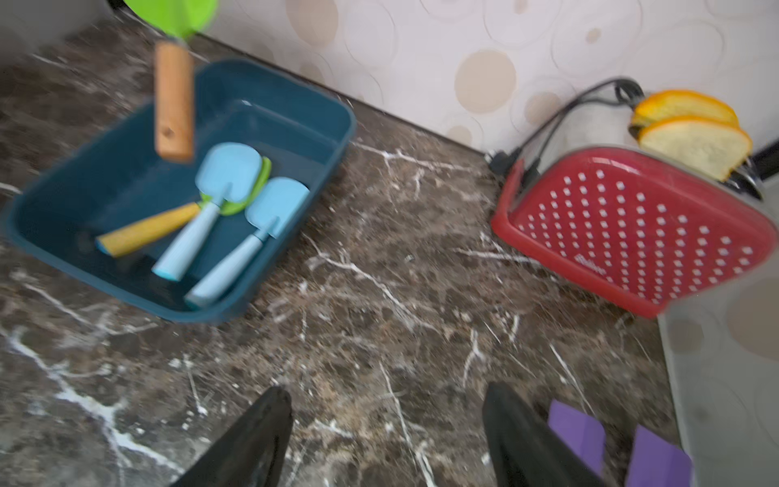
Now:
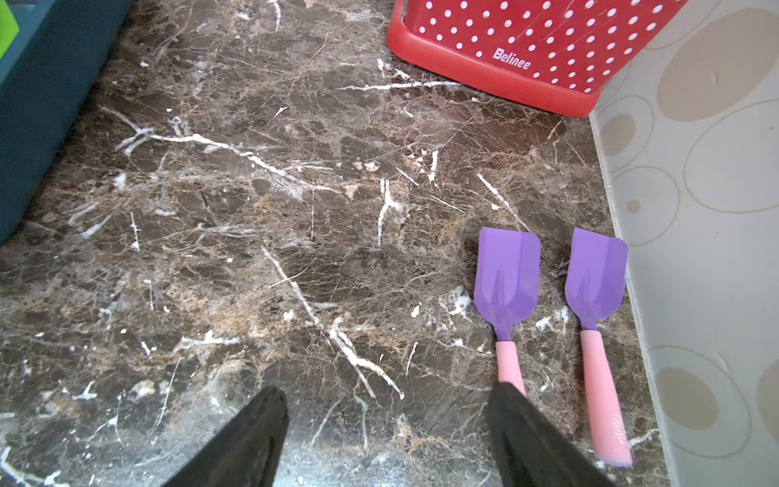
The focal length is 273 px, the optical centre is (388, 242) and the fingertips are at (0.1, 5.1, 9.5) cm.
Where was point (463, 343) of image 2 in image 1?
out of view
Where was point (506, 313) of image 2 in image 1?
out of view
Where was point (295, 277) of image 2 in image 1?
[398, 395]
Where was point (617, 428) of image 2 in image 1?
out of view
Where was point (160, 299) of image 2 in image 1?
[308, 383]
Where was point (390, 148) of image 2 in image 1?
[481, 305]
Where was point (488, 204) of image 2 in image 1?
[557, 376]
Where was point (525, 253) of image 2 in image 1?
[588, 437]
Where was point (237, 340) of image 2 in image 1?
[350, 435]
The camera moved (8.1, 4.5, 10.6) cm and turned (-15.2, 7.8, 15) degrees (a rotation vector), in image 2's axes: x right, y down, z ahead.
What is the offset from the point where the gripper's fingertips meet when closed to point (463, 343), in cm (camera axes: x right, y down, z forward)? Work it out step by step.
Match in image 1: out of view, so can't triangulate
Estimated depth ~ 25.8 cm
Right of the camera ~ 7.1 cm
Down from the camera ~ 9.0 cm
Offset = (right, down, depth) - fingertips = (7.1, 9.0, 25.8) - (0.1, 5.1, 9.5) = (7.0, 3.9, 16.3) cm
Between the fingers? no
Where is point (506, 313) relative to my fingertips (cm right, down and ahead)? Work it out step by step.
Match in image 1: out of view, so can't triangulate
Estimated depth ~ 26.1 cm
Right of the camera ~ 11.3 cm
Down from the camera ~ 6.4 cm
Offset = (right, down, depth) - fingertips = (11.3, 6.4, 26.1) - (0.1, 5.1, 9.5) = (11.2, 1.3, 16.6) cm
Between the fingers? no
